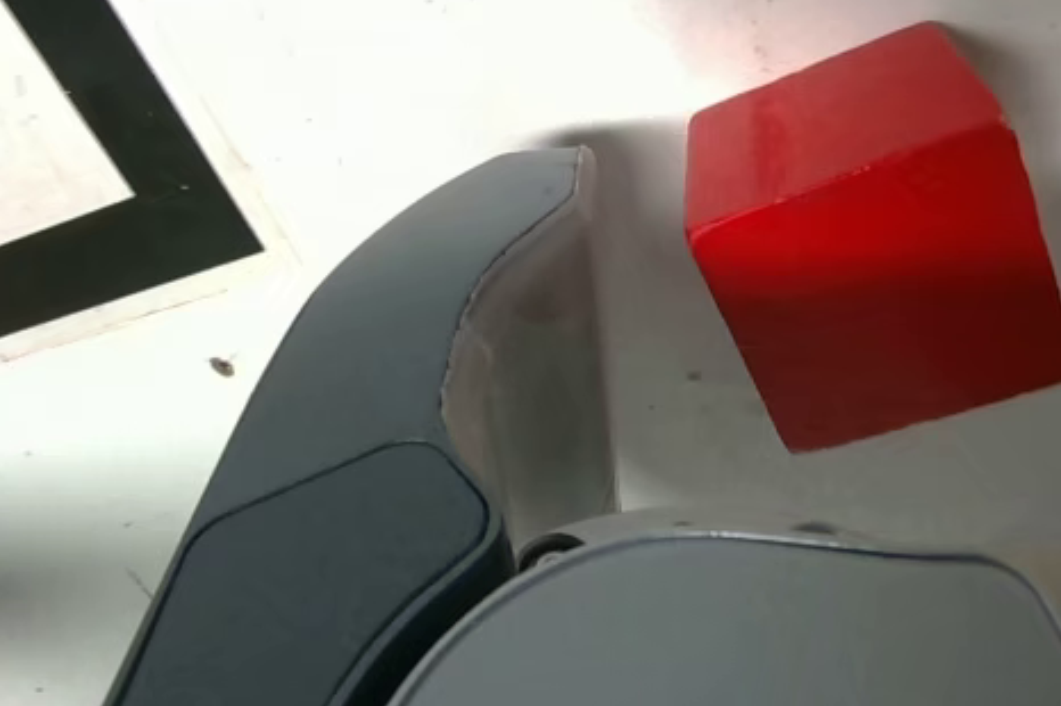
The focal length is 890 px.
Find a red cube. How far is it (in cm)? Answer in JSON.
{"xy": [861, 228], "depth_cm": 10.6}
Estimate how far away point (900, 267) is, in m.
0.11
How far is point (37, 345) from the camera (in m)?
0.19
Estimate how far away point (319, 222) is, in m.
0.16
